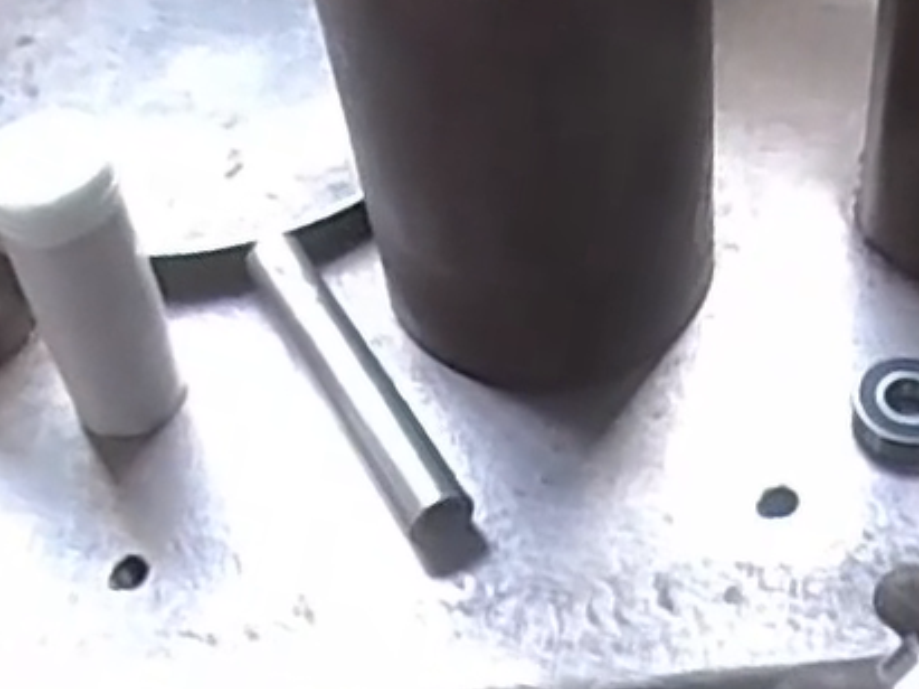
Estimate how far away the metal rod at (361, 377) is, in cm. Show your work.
Endpoints: (254, 241), (459, 552)
Physical span ≈ 13.8 cm
Apparent span = sqrt((459 - 254)^2 + (552 - 241)^2) = 372 px
Focal length ≈ 1450 px
Depth = focal length * physical span / apparent span = 1450 * 13.8 / 372 = 53.8 cm
